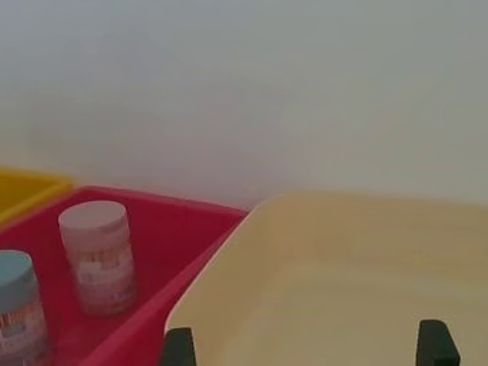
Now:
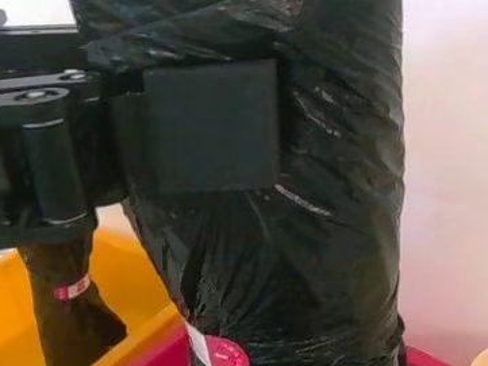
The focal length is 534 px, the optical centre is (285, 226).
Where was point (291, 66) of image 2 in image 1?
moved
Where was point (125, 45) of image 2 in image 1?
moved
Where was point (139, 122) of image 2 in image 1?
moved
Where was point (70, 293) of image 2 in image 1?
out of view
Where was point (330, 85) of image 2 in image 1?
moved
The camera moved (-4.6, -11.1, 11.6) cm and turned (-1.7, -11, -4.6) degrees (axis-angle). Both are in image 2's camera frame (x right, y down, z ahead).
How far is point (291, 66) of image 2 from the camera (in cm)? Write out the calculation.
Match in image 1: it moved, so can't triangulate
Depth: about 8.0 cm
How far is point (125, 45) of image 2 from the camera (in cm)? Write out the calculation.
Match in image 1: it moved, so can't triangulate
Depth: about 7.9 cm
